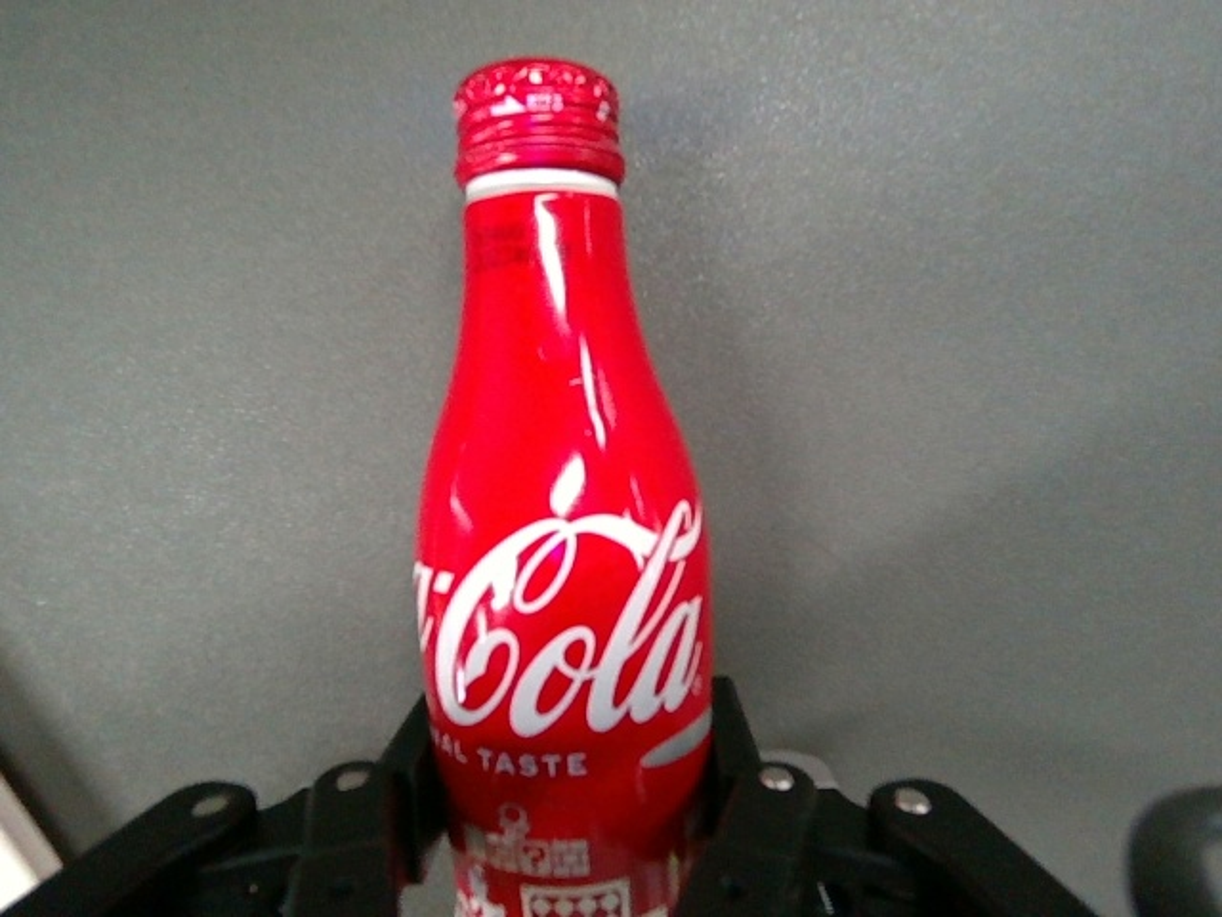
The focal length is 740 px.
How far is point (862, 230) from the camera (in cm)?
15.0
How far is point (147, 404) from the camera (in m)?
0.158
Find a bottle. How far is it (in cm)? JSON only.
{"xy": [562, 572], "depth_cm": 10.4}
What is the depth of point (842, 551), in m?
0.156
